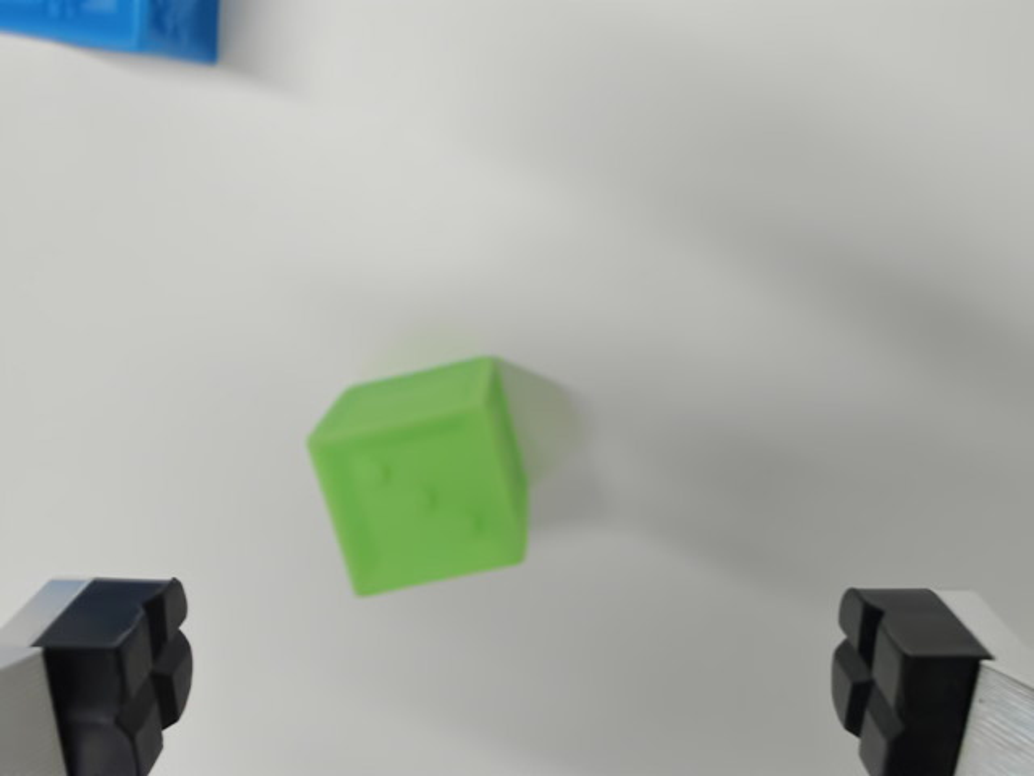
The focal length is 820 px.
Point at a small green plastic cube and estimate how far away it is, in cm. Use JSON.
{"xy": [414, 451], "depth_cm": 23.7}
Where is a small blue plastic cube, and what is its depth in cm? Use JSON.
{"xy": [167, 28], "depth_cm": 22.1}
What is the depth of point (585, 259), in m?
0.273
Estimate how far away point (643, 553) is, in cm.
30.4
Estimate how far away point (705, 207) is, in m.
0.268
